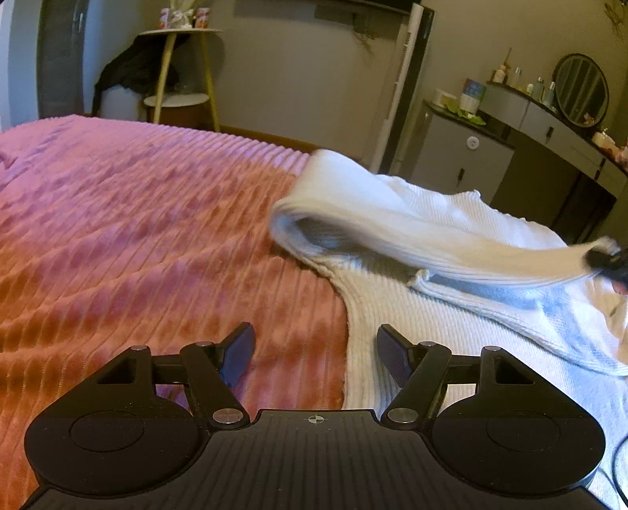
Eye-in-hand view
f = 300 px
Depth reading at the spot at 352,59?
The camera is separated from the spot at 352,59 by 132.6 cm.

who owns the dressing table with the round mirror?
Can't tell from the photo.

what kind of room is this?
A bedroom.

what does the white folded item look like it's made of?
It looks like a soft ribbed knit fabric.

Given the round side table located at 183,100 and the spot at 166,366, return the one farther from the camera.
Of the round side table located at 183,100 and the spot at 166,366, the one with the larger depth is the round side table located at 183,100.

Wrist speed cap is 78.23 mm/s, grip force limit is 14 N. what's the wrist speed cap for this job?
The wrist speed cap is 78.23 mm/s.

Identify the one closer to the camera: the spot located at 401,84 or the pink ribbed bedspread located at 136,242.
Measured from the camera, the closer of the spot located at 401,84 and the pink ribbed bedspread located at 136,242 is the pink ribbed bedspread.

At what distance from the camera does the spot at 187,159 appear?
The spot at 187,159 sits 31.5 cm from the camera.

